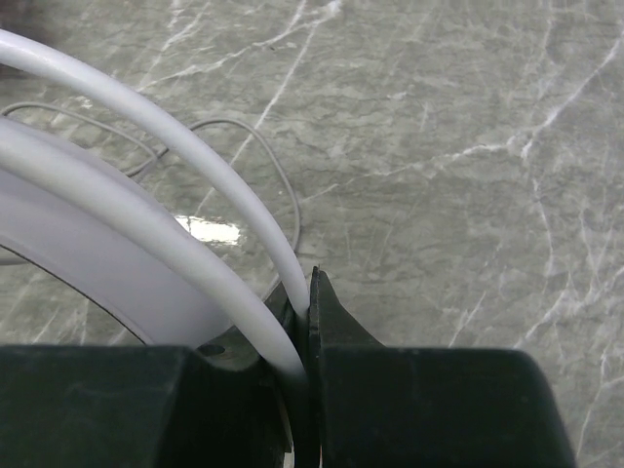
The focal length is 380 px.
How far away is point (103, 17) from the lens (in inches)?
13.15

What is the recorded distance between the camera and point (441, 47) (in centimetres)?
35.0

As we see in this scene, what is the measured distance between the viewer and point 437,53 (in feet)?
1.143

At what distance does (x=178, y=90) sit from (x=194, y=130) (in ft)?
0.128

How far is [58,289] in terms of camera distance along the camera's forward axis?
0.962 ft

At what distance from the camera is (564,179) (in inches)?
13.21

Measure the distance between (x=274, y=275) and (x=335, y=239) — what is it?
5.7 centimetres

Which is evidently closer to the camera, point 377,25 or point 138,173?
point 138,173

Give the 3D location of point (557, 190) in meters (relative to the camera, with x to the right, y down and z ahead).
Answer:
(0.209, -0.036, 0.333)

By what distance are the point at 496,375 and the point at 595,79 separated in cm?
43.3

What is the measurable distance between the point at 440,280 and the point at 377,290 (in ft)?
0.173

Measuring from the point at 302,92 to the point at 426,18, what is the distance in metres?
0.140

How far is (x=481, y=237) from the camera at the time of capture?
0.322m

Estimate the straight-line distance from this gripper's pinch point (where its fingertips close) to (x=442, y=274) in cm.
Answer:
19.7

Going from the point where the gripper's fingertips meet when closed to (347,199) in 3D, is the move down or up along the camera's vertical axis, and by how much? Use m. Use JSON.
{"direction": "up", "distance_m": 0.046}

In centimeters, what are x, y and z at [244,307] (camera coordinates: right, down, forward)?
(-1.4, 1.4, 6.9)

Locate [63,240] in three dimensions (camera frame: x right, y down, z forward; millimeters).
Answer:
(-51, 2, 76)

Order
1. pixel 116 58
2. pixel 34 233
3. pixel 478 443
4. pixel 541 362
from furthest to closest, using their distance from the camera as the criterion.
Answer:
pixel 116 58
pixel 541 362
pixel 34 233
pixel 478 443

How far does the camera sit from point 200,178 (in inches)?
12.40

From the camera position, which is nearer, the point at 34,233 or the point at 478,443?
the point at 478,443

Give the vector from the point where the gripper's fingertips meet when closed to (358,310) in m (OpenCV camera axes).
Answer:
(0.036, 0.044, 0.156)

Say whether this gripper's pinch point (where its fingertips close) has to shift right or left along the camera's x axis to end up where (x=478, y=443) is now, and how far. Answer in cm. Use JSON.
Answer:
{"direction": "right", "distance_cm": 1.7}

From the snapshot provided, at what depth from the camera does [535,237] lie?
1.066ft

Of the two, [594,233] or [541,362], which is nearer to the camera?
[541,362]

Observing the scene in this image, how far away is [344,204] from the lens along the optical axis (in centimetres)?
31.9

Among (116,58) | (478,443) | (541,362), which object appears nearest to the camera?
(478,443)

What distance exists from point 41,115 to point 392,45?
1.012 ft
